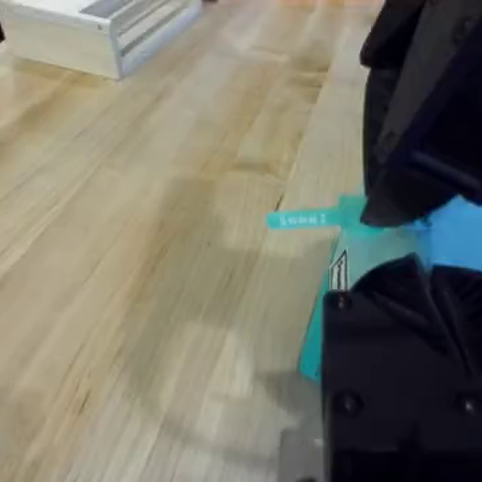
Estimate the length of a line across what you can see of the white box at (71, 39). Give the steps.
True size ≈ 16.3 cm
Edge pixels: (7, 39), (170, 39)
Apparent size = 170 − 7 = 163 px
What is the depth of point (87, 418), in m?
0.229
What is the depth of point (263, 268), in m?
0.313
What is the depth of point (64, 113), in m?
0.421
